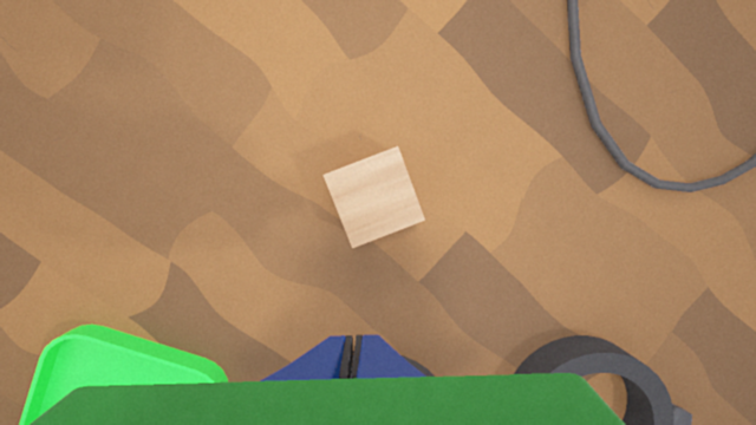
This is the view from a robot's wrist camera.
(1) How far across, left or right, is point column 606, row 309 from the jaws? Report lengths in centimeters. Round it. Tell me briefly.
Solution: Something like 16 cm to the right.
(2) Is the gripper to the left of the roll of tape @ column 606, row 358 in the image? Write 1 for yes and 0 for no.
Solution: 1
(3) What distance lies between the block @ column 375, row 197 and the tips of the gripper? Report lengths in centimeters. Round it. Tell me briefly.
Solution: The fingertips are 8 cm from the block @ column 375, row 197.
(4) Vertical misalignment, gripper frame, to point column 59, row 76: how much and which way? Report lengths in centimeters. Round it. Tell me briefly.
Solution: Offset is 11 cm up.
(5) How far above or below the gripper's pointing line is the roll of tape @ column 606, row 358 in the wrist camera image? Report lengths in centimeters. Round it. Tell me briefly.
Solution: The roll of tape @ column 606, row 358 is 6 cm down.
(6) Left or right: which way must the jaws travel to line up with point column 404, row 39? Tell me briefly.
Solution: That's right.
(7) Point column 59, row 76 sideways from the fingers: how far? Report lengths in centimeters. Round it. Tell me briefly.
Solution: 17 cm to the left.
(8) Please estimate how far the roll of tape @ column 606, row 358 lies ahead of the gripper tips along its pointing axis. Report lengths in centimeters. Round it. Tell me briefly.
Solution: The roll of tape @ column 606, row 358 is 9 cm ahead.
